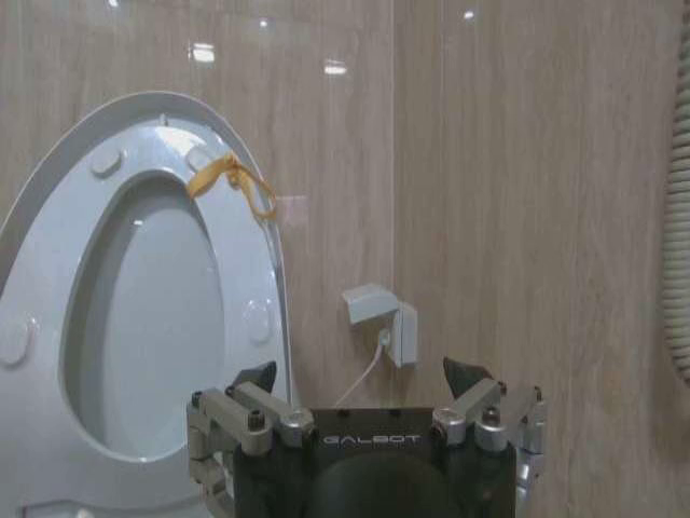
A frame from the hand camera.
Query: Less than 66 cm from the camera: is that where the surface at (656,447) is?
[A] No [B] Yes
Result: B
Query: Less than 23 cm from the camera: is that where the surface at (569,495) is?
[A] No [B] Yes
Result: A
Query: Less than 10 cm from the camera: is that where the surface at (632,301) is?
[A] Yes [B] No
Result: B
